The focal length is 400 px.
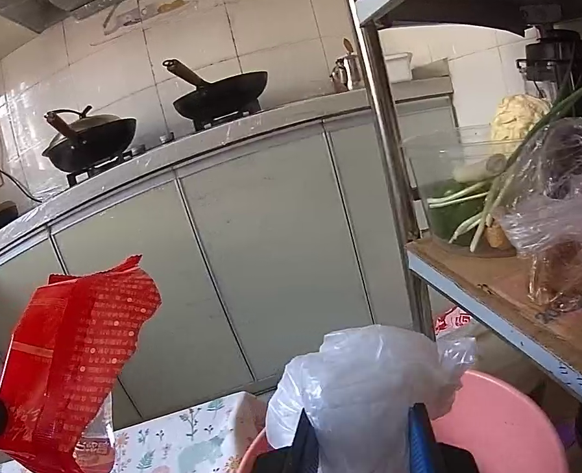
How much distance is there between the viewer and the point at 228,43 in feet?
4.75

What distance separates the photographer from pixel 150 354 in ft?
3.54

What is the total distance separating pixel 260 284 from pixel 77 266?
52.4 centimetres

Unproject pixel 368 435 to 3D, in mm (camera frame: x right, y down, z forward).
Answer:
(21, 57, 105)

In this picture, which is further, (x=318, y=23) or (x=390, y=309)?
(x=318, y=23)

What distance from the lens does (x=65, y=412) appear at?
13.7 centimetres

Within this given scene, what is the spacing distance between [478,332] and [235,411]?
1.294 ft

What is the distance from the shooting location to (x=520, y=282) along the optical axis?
1.233 feet

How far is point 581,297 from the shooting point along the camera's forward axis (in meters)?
0.29

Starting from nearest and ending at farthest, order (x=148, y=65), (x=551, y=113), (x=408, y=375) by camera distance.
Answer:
1. (x=408, y=375)
2. (x=551, y=113)
3. (x=148, y=65)

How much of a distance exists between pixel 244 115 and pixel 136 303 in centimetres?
110.8

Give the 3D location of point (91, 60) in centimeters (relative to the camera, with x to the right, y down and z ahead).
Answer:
(-82.5, -74.5, 137.3)

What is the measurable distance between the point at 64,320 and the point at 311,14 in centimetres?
161.3

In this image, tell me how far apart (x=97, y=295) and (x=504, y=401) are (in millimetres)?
276

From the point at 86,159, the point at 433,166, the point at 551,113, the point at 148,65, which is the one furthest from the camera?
the point at 148,65

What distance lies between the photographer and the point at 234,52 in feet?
4.79

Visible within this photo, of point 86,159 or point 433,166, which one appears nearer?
point 433,166

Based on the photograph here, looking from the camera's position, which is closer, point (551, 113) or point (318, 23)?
point (551, 113)

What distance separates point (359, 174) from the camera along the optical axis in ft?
3.46

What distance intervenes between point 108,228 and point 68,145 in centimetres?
33.2

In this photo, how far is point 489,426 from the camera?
260mm

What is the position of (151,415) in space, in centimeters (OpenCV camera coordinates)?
(-46.3, 53.5, 112.3)

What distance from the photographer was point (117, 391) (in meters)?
1.09
